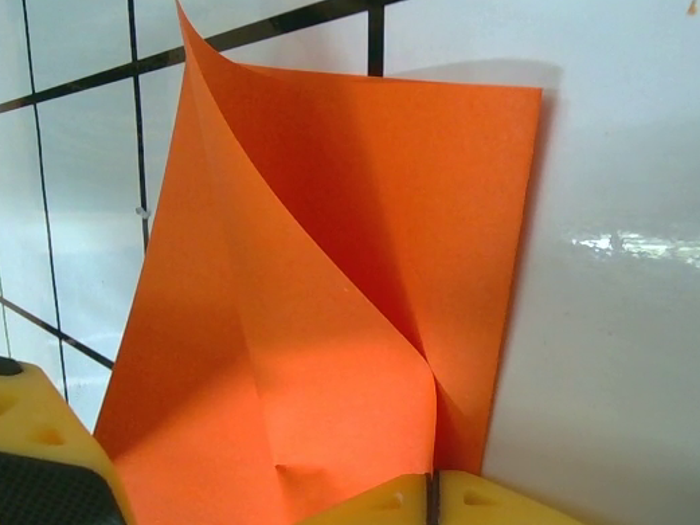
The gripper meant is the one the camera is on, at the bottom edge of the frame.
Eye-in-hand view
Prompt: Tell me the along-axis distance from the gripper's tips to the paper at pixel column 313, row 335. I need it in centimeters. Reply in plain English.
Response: In the pointing direction, the distance still to close between the jaws and the paper is 1.7 cm.

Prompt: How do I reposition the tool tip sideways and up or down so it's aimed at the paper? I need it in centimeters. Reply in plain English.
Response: Aligning the claw with the paper in the end effector's frame takes 2.2 cm left and 2.4 cm up.

